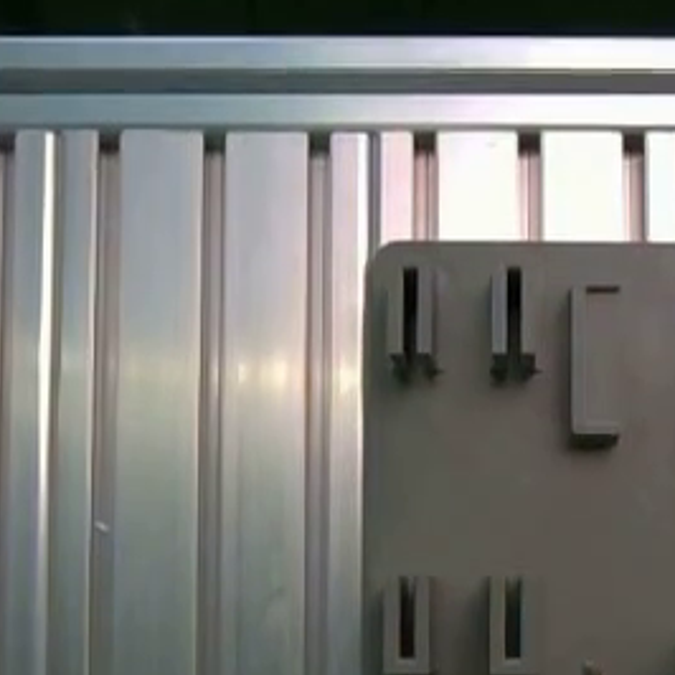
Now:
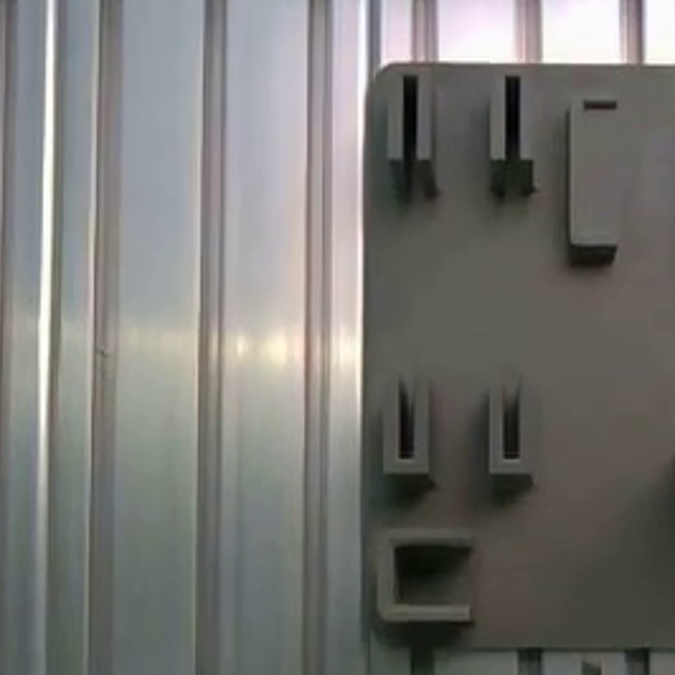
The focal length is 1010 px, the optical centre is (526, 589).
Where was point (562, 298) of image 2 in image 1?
[562, 483]
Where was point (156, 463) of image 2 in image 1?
[154, 645]
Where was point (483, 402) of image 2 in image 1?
[484, 589]
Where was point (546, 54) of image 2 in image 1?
[548, 226]
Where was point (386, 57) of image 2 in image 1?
[387, 226]
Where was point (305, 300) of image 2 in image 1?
[304, 480]
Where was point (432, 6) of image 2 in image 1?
[433, 173]
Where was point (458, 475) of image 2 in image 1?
[457, 661]
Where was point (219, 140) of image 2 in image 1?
[216, 316]
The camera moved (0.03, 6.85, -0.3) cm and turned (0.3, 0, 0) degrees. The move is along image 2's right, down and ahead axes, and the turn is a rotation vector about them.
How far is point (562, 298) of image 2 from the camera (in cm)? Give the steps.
Match in image 1: (562, 483)
Lens distortion: small
Without the rotation = (562, 483) rotated by (-0.3, 0, 0) degrees = (562, 488)
Shift in y = 488 - 298 = 190 px
Pixels from centre = 488 - 589 = -101 px
Depth = (focal length * move down - pixels from centre * move ahead) / shift = (1010 * 6.85 - (-101) * (-0.3)) / 190 = (6918.5 - 30.3) / 190 = 6888.2 / 190 = 36.3 cm
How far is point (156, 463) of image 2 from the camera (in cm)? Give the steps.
Match in image 1: (154, 645)
Lens distortion: small
Without the rotation = (154, 645) rotated by (-0.3, 0, 0) degrees = (154, 650)
Shift in y = 650 - 463 = 187 px
Pixels from centre = 650 - 589 = 61 px
Depth = (focal length * move down - pixels from centre * move ahead) / shift = (1010 * 6.85 - 61 * (-0.3)) / 187 = (6918.5 - (-18.3)) / 187 = 6936.8 / 187 = 37.1 cm
